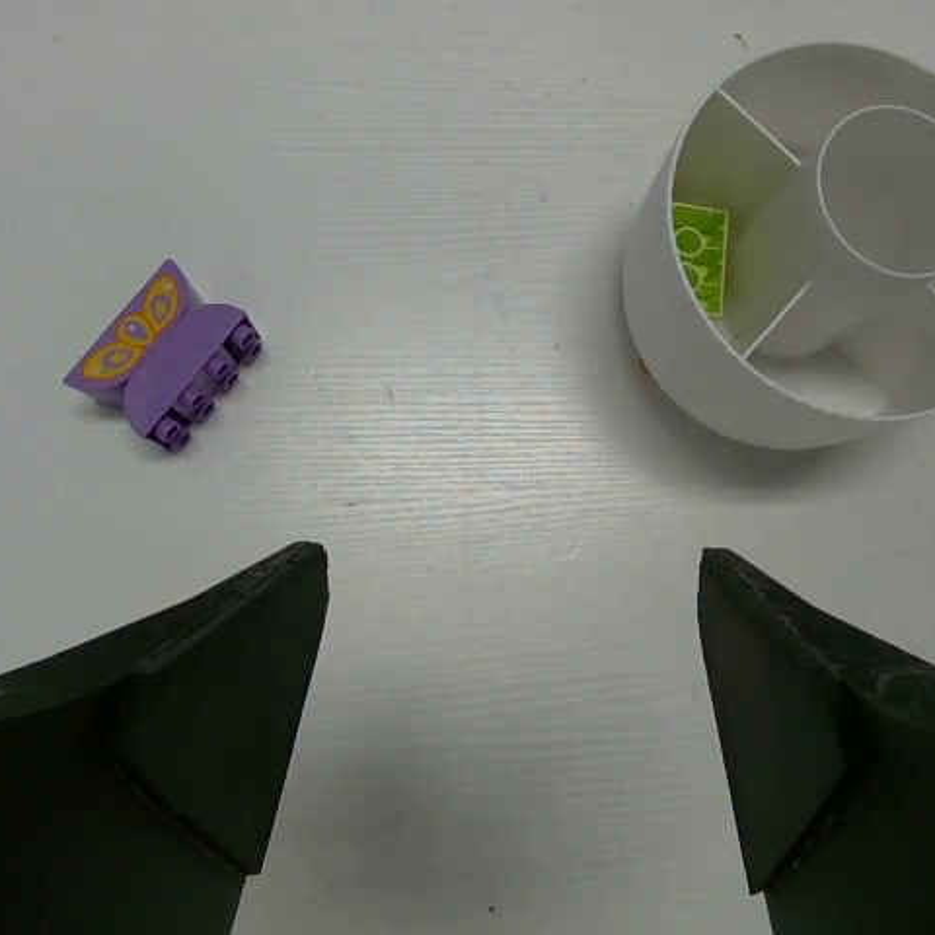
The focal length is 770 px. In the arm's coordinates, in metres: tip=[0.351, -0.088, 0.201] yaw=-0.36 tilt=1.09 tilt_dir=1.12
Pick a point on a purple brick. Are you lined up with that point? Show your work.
Purple brick: pixel (172, 351)
Spot straight below the gripper: (452, 599)
Offset right in the picture ≈ -0.115 m
Offset up in the picture ≈ 0.092 m
Picture right, in the arm's axes = (cos(yaw), sin(yaw)) = (cos(-0.36), sin(-0.36)) = (0.936, -0.352)
Picture up, in the arm's axes = (-sin(yaw), cos(yaw)) = (0.352, 0.936)
Move = offset right · picture right + offset up · picture up = -0.115 · (0.936, -0.352) + 0.092 · (0.352, 0.936) = (-0.075, 0.127) m
New position = tip + move = (0.351, -0.088) + (-0.075, 0.127) = (0.276, 0.039) m
Distance to move = √((-0.075)² + 0.127²) = 0.147 m
Lined up (within 0.02 m)? 0.147 ≥ 0.02, so no
